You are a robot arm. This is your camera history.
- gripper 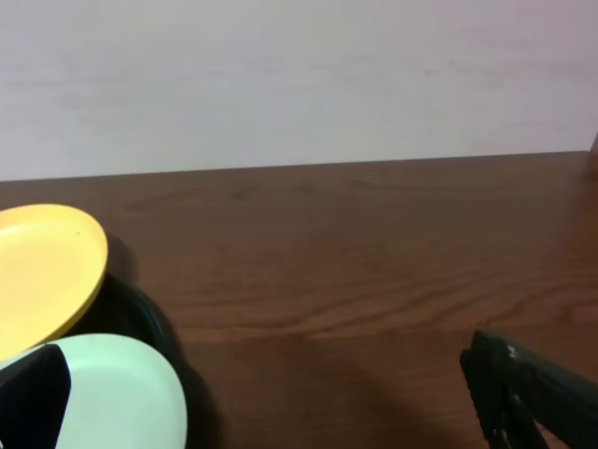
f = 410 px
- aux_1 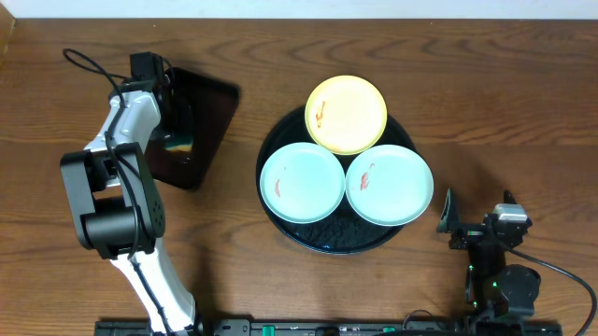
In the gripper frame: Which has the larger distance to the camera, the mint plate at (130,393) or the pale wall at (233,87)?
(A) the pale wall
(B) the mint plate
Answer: A
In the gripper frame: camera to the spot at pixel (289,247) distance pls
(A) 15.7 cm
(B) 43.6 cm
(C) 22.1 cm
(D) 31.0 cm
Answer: B
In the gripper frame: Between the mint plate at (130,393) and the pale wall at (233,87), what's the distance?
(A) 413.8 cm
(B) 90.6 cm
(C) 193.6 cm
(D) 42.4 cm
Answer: D
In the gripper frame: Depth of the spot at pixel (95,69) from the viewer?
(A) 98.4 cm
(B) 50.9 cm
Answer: B
